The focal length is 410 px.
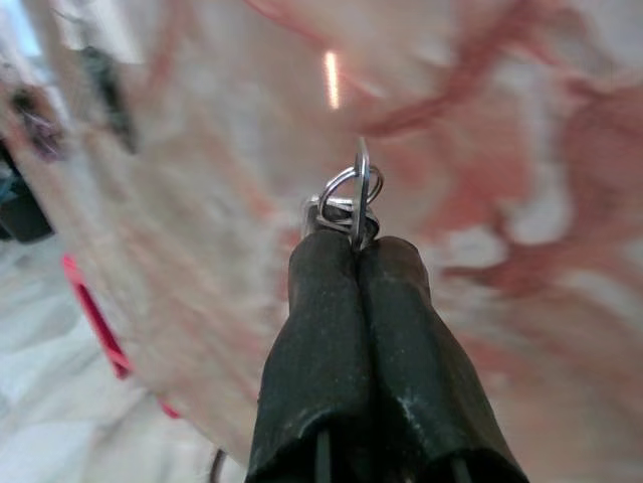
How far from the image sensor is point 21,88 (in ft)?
1.388

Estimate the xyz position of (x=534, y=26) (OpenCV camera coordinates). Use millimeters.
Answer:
(65, -66, 125)

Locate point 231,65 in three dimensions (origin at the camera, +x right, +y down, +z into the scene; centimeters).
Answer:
(-4.9, -9.0, 21.3)

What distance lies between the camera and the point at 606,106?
0.125 meters

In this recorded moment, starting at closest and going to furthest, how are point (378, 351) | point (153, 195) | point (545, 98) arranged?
point (378, 351)
point (545, 98)
point (153, 195)

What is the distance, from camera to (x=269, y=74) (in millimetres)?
200

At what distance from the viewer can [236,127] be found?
0.768ft

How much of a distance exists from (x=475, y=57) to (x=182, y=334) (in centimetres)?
44.5

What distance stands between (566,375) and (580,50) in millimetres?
136

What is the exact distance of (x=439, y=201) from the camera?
0.177 m

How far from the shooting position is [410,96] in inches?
6.31

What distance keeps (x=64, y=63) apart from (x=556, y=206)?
14.76 inches

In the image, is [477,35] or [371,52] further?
[371,52]

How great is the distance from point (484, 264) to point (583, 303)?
0.131 feet

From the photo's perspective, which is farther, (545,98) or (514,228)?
(514,228)

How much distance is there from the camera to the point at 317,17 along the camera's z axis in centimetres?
16.8

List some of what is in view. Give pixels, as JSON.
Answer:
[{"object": "silver key ring", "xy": [354, 192]}]

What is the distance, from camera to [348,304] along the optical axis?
0.066 metres
